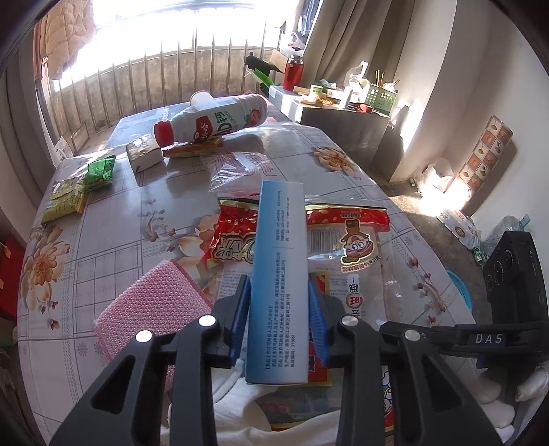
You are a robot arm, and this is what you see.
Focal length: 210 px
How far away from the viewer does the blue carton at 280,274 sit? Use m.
0.114
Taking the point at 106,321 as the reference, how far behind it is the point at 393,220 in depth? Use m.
0.148
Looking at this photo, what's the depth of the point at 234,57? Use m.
1.393
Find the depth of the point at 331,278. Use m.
0.183
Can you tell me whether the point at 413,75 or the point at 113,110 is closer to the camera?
point at 413,75
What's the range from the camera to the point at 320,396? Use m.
0.131
